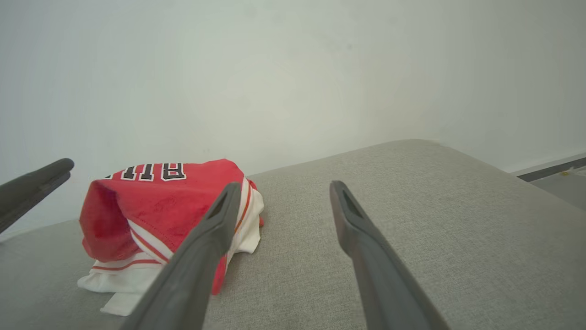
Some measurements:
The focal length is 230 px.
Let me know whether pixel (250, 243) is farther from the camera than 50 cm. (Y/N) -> N
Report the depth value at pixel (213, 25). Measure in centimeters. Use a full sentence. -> Along the camera's viewing axis, pixel (213, 25) is 48.6 cm out.
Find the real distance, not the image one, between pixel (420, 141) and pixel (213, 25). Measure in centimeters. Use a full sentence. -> Pixel (213, 25) lies at a distance from pixel (420, 141) of about 52.7 cm.
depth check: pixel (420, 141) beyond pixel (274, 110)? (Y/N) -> N
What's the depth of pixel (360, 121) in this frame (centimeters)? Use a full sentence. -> The distance between the lens and pixel (360, 121) is 59.9 cm.
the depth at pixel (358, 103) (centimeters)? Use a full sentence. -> Looking through the camera, pixel (358, 103) is about 58.0 cm away.
